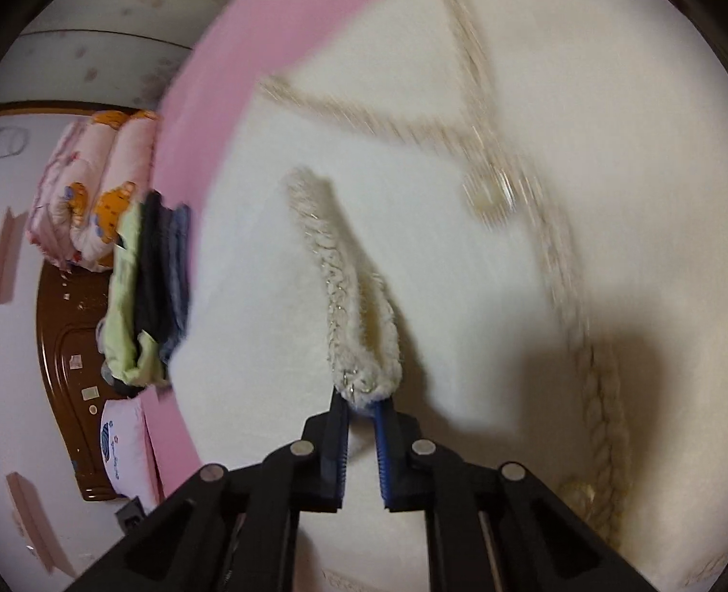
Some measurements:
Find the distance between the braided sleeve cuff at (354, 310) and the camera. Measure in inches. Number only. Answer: 5.2
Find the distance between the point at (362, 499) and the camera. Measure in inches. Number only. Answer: 6.1
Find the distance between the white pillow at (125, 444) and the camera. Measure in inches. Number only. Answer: 23.9
